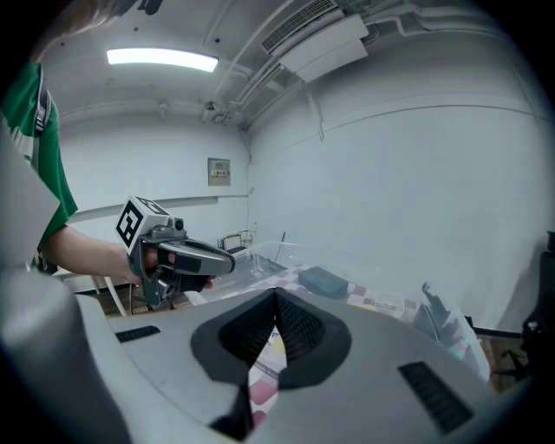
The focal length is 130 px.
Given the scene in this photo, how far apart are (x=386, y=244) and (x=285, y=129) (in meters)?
2.113

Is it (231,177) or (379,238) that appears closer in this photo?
(379,238)

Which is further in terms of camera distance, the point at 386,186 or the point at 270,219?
the point at 270,219

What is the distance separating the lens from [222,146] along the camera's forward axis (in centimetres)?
229.4

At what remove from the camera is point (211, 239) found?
246.0cm

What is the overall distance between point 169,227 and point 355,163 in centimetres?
159.7

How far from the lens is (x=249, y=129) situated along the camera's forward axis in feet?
8.054

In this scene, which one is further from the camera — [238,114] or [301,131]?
[238,114]

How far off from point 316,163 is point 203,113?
7.455 ft

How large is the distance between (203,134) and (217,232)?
6.426 feet

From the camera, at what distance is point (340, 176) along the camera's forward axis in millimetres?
1367

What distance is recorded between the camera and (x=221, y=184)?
7.901 ft

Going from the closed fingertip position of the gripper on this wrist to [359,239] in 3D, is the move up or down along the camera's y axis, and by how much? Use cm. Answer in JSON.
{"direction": "down", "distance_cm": 10.7}

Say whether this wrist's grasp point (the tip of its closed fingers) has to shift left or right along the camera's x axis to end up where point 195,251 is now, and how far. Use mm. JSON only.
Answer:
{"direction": "left", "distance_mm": 99}

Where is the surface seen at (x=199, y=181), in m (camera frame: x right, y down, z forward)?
(-1.416, -0.804, 2.138)

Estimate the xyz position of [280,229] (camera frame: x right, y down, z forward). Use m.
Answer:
(0.061, 0.071, 2.270)

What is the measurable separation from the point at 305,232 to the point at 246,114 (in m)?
2.506

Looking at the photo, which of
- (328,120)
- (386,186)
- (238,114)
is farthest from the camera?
(238,114)

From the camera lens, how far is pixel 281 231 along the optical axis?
2.269 meters

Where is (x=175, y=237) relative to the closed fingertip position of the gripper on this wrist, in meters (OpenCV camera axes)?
(-0.154, -0.034, 0.071)

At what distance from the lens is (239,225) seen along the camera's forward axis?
281.4 cm

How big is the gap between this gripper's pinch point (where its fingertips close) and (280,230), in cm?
216.7

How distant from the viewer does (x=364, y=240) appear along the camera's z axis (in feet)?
4.169

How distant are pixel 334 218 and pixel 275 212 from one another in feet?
3.570

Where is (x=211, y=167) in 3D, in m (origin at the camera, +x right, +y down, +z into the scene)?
(-1.257, -1.101, 2.229)

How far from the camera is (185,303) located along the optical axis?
139.0cm

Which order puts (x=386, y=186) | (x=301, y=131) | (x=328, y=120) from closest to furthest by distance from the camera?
(x=386, y=186)
(x=328, y=120)
(x=301, y=131)
